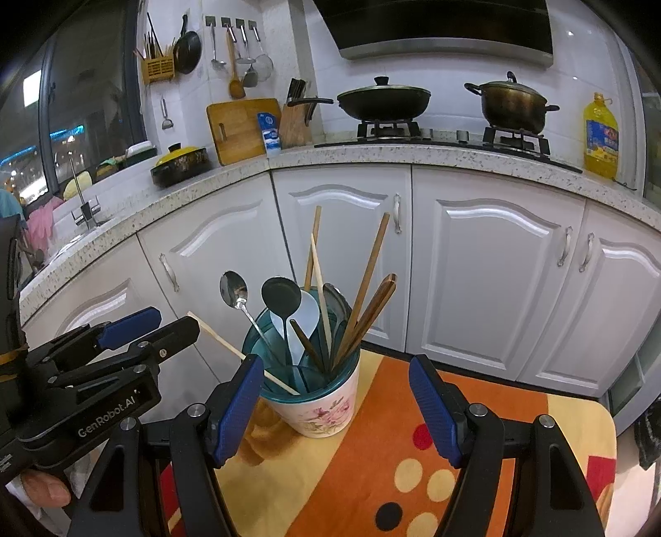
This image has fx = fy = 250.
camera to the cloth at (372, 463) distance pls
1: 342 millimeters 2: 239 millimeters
2: 239 millimeters

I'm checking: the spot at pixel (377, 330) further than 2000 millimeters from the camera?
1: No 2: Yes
1: No

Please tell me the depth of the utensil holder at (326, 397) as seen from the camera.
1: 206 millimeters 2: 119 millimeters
1: 206 millimeters

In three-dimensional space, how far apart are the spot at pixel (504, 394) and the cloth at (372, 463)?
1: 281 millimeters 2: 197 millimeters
2: 197 millimeters

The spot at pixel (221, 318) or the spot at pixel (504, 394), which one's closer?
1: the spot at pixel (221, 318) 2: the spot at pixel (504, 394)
2: the spot at pixel (504, 394)

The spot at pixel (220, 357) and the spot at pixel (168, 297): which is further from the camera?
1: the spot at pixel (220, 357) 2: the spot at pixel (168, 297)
1: the spot at pixel (220, 357)

